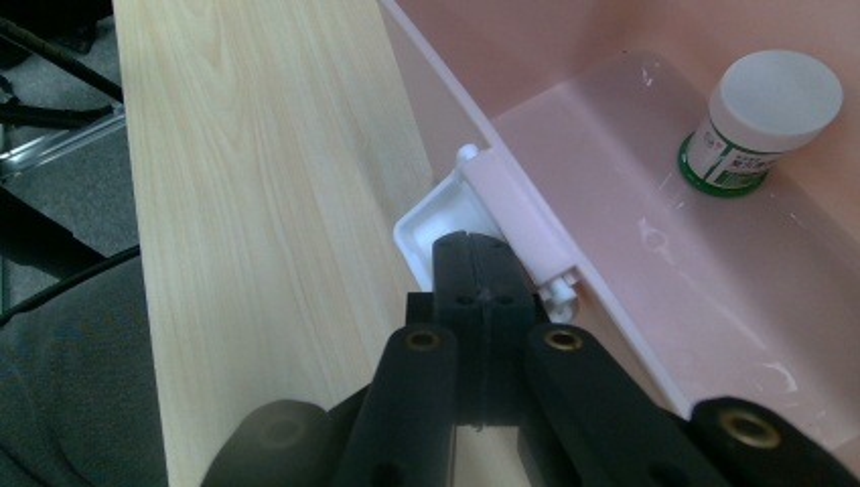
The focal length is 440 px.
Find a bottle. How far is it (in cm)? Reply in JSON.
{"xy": [775, 104], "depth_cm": 17.1}
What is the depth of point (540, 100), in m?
0.249
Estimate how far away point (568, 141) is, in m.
0.236
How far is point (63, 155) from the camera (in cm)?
115.8
